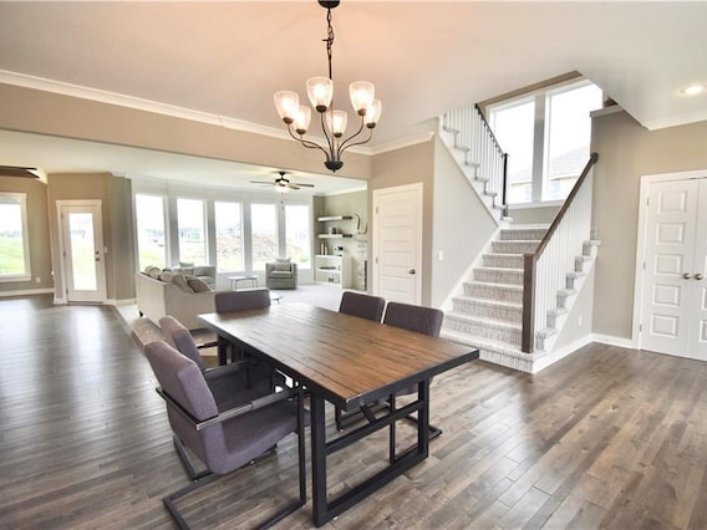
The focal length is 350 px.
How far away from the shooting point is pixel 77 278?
25.2 feet

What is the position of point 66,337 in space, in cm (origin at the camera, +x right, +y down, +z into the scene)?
(-399, 102, 506)

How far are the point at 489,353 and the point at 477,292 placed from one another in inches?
39.8

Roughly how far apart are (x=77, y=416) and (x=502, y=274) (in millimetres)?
4617

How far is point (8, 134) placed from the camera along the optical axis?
4724 millimetres

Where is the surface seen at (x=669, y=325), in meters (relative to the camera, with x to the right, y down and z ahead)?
(3.75, 0.72, 3.92)

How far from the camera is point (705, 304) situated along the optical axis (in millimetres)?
3676

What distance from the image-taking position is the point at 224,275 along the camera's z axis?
9.56 meters

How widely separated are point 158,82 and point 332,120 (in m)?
1.72

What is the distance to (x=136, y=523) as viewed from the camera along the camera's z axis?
5.87 ft

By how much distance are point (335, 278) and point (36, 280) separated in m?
7.13

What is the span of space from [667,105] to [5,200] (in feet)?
39.0

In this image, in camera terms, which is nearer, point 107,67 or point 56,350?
point 107,67

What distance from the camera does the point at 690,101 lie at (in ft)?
10.7

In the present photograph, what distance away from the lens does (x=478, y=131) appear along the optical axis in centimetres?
501

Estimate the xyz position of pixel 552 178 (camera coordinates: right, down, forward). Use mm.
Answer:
(3487, -1512, 5889)

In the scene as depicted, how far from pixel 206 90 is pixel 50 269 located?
8.30 meters

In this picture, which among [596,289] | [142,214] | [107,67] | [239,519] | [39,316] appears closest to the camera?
[239,519]

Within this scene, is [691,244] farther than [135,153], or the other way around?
[135,153]

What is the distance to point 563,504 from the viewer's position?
179 cm

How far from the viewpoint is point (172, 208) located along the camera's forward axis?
28.1 feet

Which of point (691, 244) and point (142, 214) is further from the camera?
point (142, 214)

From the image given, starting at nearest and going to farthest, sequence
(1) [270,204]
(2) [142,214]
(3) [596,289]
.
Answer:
1. (3) [596,289]
2. (2) [142,214]
3. (1) [270,204]
